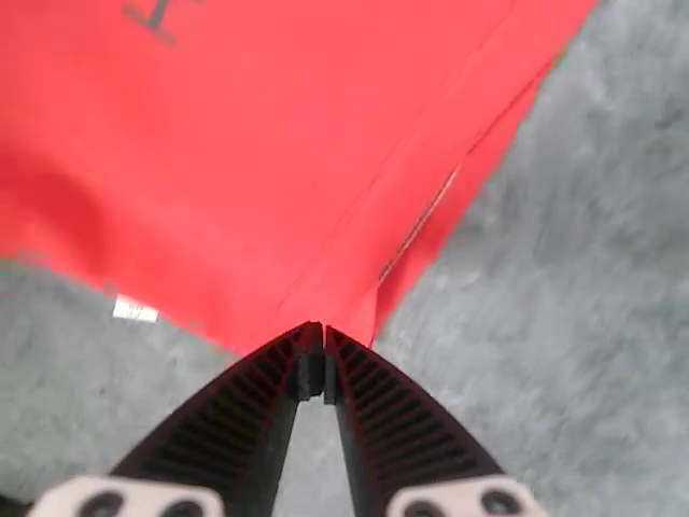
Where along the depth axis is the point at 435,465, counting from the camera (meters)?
About 0.082 m.
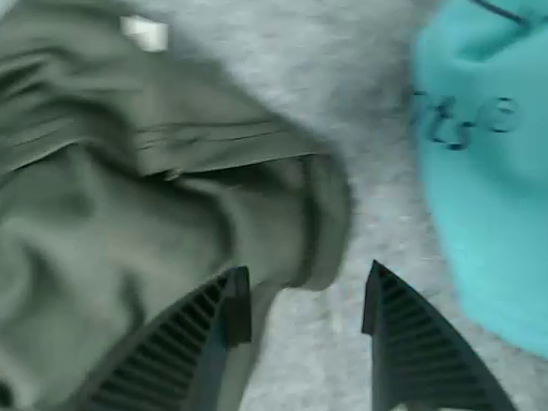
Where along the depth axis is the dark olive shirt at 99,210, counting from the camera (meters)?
About 0.175 m.
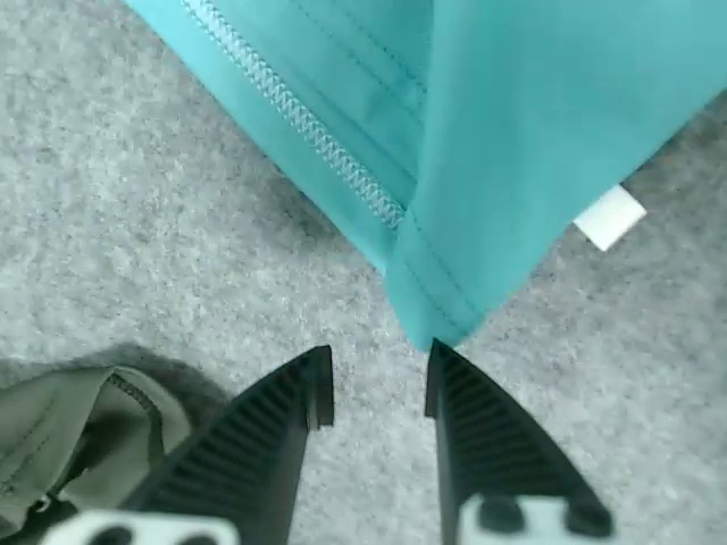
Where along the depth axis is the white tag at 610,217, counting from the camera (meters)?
About 0.139 m.
